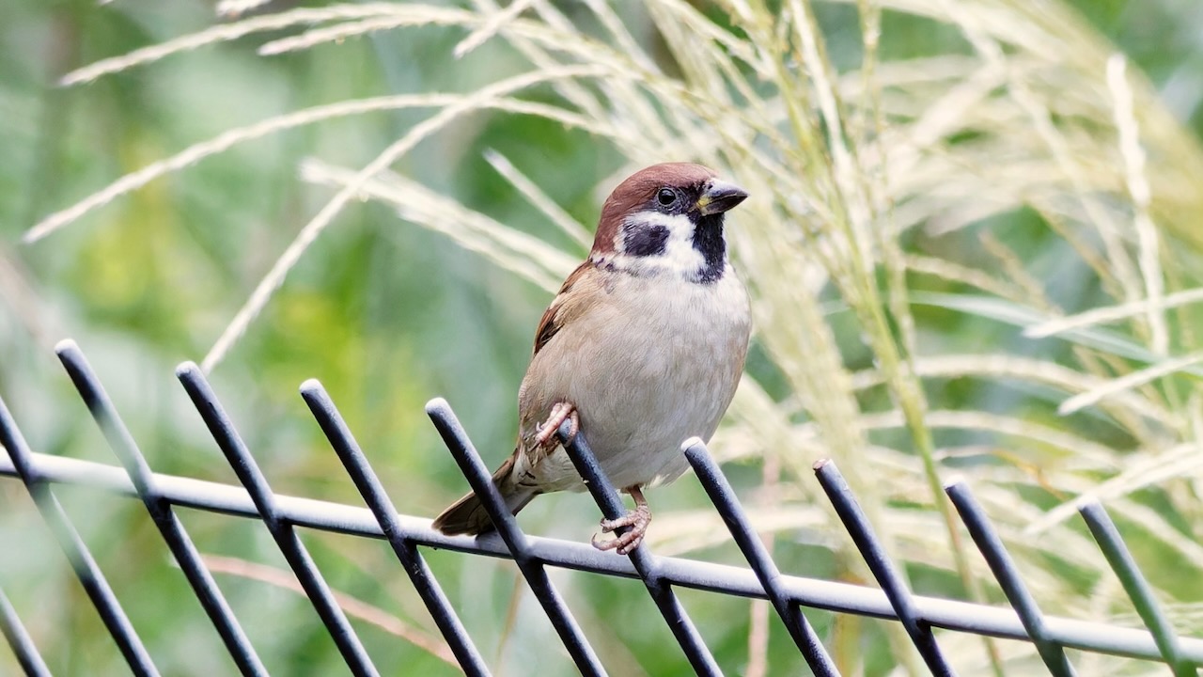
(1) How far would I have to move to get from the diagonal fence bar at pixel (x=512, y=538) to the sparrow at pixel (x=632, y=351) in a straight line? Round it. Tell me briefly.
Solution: 4 in
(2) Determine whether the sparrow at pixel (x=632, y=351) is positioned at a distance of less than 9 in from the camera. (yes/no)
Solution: No.
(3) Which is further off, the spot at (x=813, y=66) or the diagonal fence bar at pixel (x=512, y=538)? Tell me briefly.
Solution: I think the spot at (x=813, y=66).
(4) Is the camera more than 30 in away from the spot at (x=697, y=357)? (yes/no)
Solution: No.
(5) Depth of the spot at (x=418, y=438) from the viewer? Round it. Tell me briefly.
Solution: Approximately 32 in.
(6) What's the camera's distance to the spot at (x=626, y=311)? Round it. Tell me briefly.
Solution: Roughly 23 in from the viewpoint.
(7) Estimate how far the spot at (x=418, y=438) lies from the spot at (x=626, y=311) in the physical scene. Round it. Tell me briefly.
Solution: approx 10 in
